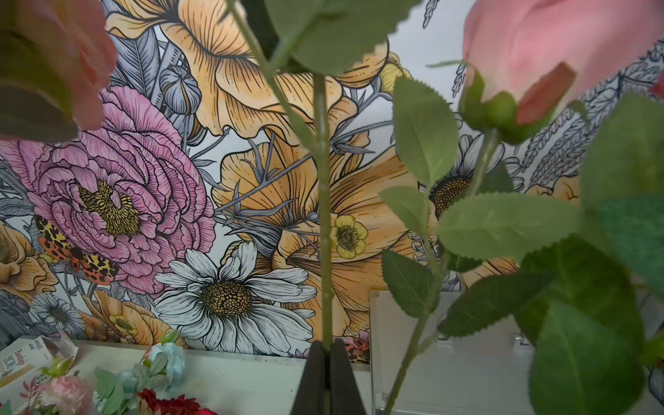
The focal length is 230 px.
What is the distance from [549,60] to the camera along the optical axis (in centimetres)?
8.5

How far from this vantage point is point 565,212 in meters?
0.084

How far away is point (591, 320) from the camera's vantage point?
3.14 inches

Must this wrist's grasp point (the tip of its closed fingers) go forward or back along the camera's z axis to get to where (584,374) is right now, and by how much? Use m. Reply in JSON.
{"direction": "back", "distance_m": 0.017}

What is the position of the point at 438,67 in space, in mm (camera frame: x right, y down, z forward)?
(114, -141, 235)

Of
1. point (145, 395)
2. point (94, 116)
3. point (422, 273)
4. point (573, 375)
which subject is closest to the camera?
point (573, 375)

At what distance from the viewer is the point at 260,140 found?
294mm

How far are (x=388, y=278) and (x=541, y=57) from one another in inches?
5.06

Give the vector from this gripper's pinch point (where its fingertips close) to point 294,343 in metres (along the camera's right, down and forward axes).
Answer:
(-0.061, 0.177, 0.354)

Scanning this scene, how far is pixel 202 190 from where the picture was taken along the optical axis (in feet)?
1.105

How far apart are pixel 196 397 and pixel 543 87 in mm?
555

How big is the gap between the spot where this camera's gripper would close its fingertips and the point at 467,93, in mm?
124

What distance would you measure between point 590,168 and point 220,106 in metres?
0.326

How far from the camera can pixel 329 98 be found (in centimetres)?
26.1

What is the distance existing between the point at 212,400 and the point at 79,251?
353mm

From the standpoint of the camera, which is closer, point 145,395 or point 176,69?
point 176,69

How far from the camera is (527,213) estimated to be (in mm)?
92

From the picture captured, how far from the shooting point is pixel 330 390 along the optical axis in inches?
2.92

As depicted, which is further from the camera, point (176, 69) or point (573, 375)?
point (176, 69)

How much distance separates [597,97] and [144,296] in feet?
2.332

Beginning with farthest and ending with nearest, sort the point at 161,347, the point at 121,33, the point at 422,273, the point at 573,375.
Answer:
the point at 161,347, the point at 121,33, the point at 422,273, the point at 573,375

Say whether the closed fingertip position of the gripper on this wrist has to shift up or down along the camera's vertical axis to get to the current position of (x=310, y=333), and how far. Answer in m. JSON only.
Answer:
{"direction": "down", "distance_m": 0.151}

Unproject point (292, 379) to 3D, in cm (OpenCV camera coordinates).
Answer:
(-6.1, 27.3, 41.9)

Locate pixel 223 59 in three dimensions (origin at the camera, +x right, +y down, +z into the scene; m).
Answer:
(-0.115, -0.165, 0.261)

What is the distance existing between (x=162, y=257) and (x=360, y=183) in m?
0.362

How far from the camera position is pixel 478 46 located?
0.327ft
